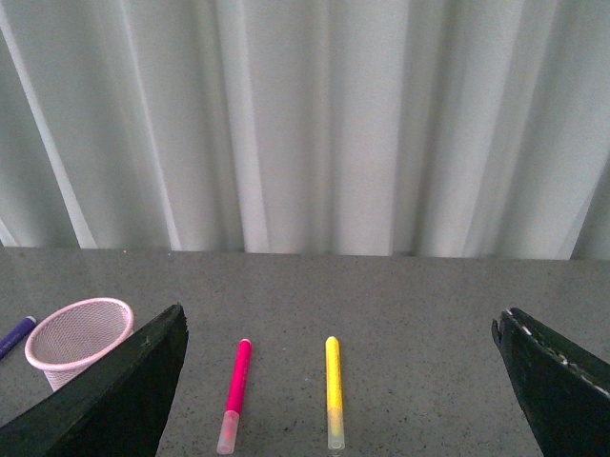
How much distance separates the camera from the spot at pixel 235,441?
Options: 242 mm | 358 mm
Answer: 358 mm
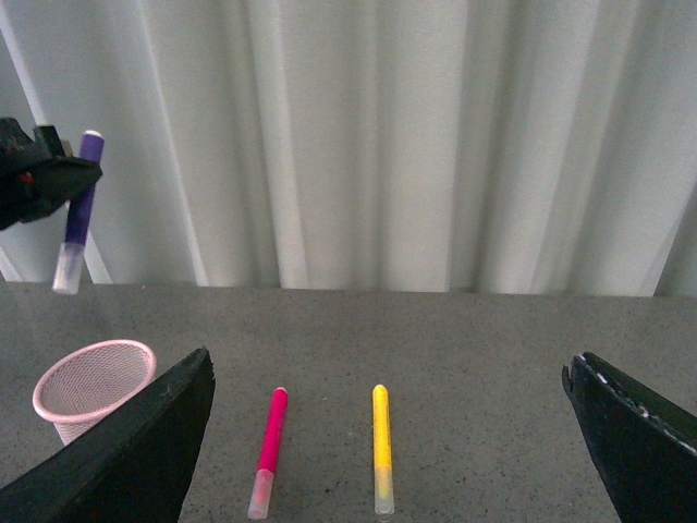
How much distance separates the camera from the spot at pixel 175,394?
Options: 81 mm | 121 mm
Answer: 81 mm
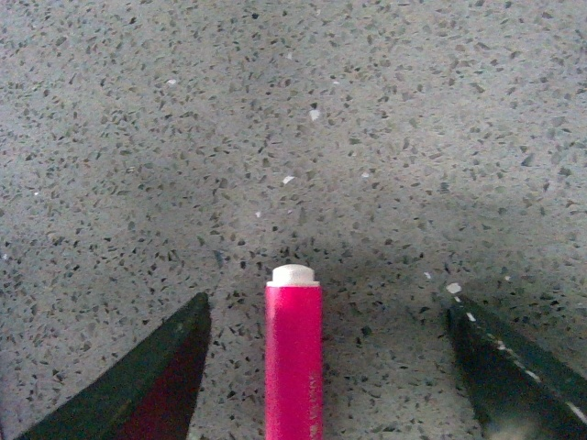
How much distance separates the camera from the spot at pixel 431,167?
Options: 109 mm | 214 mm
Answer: 109 mm
